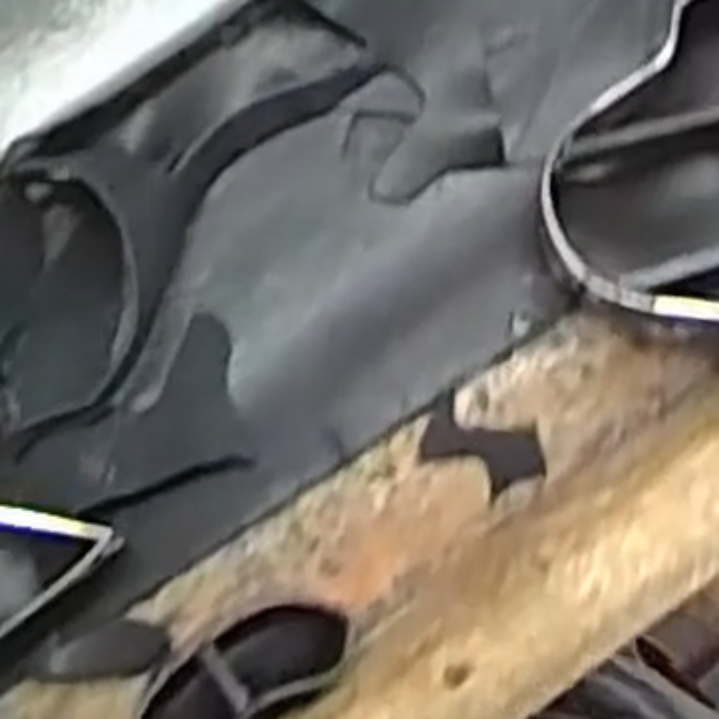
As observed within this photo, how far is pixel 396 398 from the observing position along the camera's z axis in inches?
19.77

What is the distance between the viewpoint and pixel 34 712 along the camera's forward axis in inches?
19.16

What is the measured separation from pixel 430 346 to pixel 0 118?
0.517 feet

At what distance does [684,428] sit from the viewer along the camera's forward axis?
50.2cm

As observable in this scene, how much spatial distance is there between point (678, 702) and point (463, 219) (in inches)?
9.51

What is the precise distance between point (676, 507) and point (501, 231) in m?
0.104

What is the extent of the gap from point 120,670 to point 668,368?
7.99 inches

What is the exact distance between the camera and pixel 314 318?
0.508 m

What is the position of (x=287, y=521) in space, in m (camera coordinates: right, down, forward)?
(-0.024, 0.052, 0.499)

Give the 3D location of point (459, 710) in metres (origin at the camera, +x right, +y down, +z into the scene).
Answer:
(0.029, 0.103, 0.465)

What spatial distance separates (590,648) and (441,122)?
17.6cm

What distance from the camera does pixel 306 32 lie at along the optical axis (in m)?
0.514

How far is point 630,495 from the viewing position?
1.592ft

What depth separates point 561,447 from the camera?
51.0 cm

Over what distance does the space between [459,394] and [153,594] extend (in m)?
0.118

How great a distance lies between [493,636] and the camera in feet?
1.543

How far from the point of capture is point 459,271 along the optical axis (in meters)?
0.509

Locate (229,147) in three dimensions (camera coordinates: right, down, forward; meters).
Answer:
(-0.043, -0.070, 0.498)
